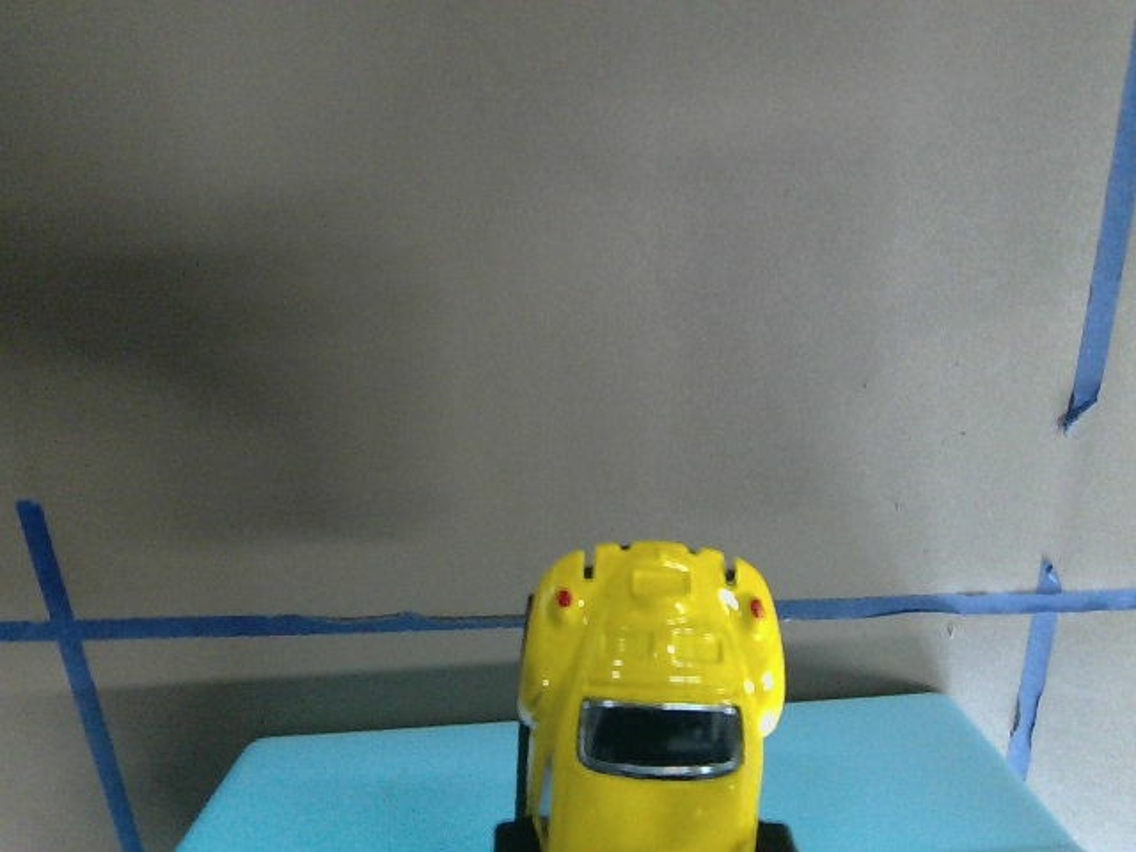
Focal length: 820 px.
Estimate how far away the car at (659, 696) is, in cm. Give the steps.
Physical span ≈ 5.1 cm
Opposite edges: (519, 696), (783, 696)
Span in pixels = 783 - 519 = 264 px
Distance from the camera = focal length × physical span / span in pixels = 820 × 5.1 / 264 = 15.8 cm
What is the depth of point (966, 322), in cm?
28.5
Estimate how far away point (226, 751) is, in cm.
35.0
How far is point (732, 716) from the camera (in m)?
0.149
